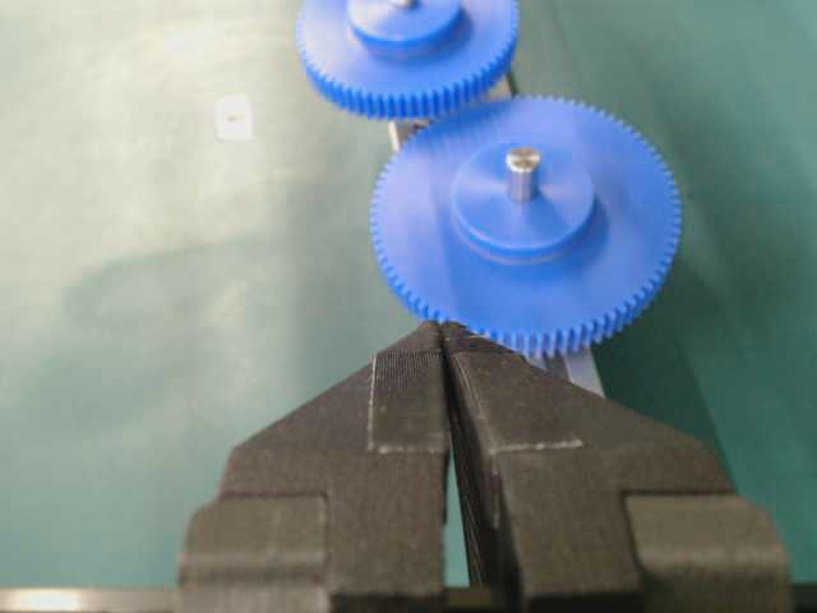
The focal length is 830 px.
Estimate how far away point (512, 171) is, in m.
0.309
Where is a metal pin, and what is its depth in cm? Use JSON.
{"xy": [524, 160], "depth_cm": 31.0}
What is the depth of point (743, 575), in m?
0.078
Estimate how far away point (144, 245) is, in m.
0.408
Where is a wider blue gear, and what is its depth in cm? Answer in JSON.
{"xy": [545, 275], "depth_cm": 31.5}
